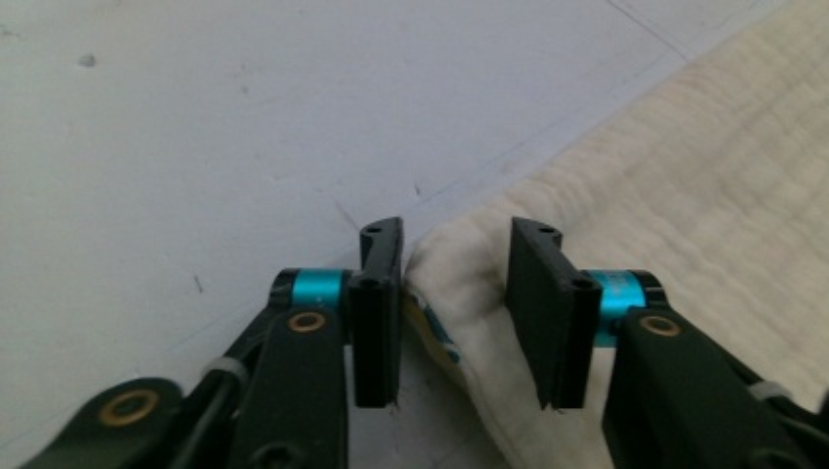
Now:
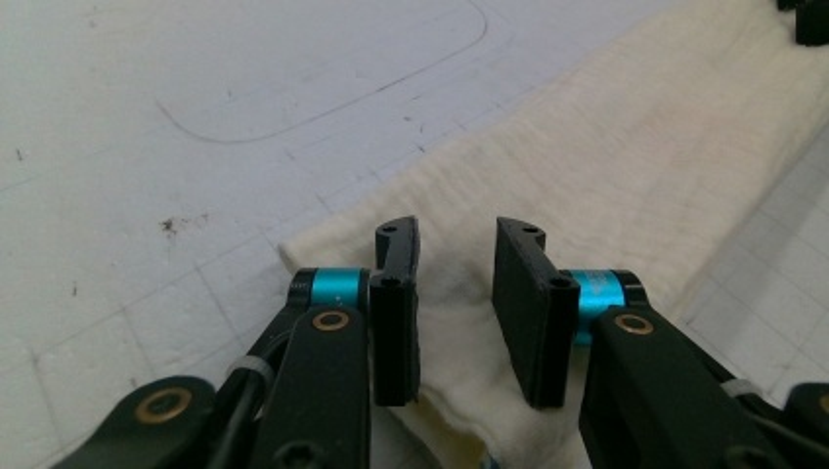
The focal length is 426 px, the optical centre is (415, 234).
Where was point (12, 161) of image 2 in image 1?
[190, 289]
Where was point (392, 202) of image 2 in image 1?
hidden
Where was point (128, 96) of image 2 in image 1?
[298, 193]
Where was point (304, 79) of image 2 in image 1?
[496, 167]
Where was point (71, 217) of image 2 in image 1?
hidden
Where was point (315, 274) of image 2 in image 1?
on the gripper
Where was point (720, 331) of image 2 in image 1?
out of view
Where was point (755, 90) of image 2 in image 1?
out of view
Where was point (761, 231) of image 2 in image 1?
out of view
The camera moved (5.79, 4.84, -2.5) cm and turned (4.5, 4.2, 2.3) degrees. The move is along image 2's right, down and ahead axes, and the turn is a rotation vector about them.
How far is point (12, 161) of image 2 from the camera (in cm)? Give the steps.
Match in image 1: (190, 289)
Lens distortion: small
With the camera's turn undone = (190, 289) rotated by (-4.5, -4.2, -2.3) degrees = (148, 337)
Shift in y = 337 - 161 = 176 px
Pixels from centre = 337 - 234 = 103 px
Depth = (focal length * move down - pixels from centre * move ahead) / shift = (426 * 4.84 - 103 * (-2.5)) / 176 = (2061.84 - (-257.5)) / 176 = 2319.34 / 176 = 13.2 cm
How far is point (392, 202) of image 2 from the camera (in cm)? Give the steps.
Match in image 1: hidden, so can't triangulate
Depth: about 11.8 cm
